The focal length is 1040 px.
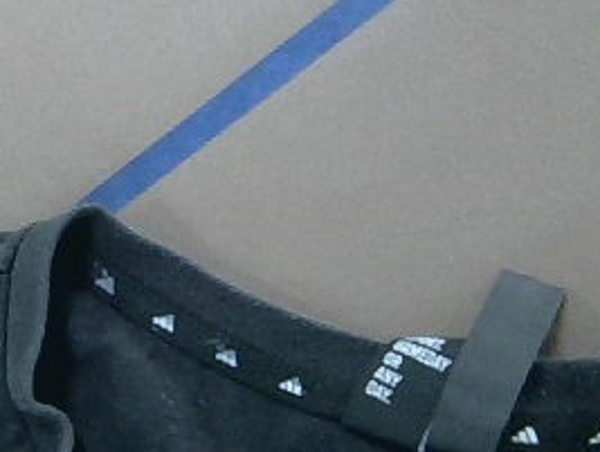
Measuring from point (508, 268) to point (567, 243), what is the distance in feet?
0.051

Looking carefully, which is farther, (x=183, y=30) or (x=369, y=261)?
(x=183, y=30)

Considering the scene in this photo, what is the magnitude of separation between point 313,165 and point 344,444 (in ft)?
0.251

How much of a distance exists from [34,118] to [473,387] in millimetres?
149

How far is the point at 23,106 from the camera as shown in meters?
0.310

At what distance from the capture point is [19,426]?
0.285m

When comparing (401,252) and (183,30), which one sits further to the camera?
(183,30)

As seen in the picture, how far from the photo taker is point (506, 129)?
28.5cm

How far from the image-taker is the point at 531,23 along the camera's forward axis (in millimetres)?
289

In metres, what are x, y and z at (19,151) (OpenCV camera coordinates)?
(-0.084, -0.023, 0.307)

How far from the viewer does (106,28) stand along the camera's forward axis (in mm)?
310

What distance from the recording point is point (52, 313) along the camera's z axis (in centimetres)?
29.1

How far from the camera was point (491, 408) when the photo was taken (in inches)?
10.28

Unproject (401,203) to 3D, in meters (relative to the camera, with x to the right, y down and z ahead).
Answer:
(0.027, -0.006, 0.286)

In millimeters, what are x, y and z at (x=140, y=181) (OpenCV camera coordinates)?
(-46, -13, 300)

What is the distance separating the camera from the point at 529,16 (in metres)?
0.289

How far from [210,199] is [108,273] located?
0.036 m

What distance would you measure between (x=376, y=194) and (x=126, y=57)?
0.279 feet

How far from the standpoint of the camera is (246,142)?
0.972 ft

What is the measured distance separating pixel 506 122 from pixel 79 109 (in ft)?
0.396
